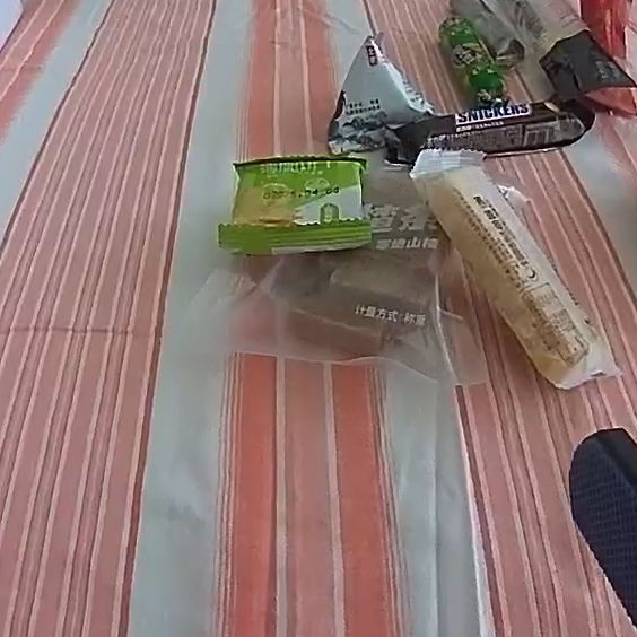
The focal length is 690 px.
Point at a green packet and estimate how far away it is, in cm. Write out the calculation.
Position in the image: (296, 203)
Endpoints: (233, 208), (362, 200)
Span in the image = sqrt((362 - 233)^2 + (208 - 200)^2) = 129 px
True span ≈ 5.1 cm
Depth = focal length * true span / span in the image = 690 * 5.1 / 129 = 27.3 cm
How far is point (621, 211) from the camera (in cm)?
29.1
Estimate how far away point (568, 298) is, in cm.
23.0
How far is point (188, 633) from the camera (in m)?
0.172
